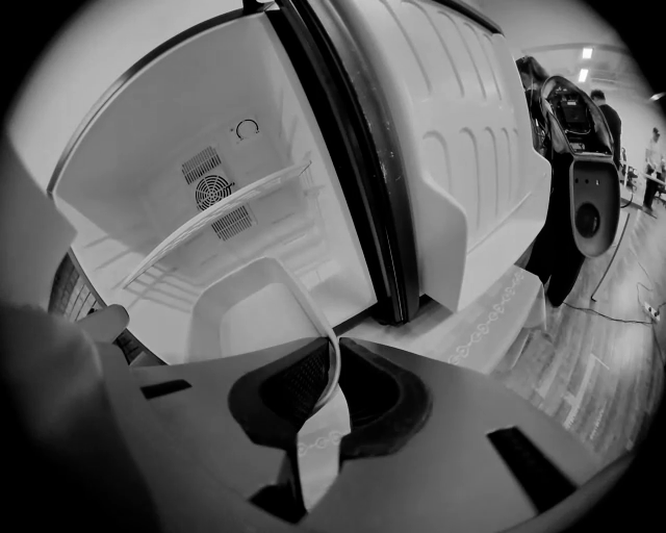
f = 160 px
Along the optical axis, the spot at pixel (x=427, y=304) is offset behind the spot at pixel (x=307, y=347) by 11.0 centimeters.
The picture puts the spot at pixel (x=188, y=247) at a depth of 29.6 centimeters.
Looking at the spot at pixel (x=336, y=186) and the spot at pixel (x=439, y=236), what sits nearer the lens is the spot at pixel (x=439, y=236).
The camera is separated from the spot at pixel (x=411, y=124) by 10.0 centimeters.
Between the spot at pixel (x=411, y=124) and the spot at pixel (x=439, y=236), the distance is 10.2 centimeters.
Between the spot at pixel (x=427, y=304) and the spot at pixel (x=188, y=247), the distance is 49.5 centimeters.
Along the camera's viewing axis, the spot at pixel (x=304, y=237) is 38.0 centimeters out.
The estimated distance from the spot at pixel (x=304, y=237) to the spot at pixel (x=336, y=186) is 23.6 centimeters.
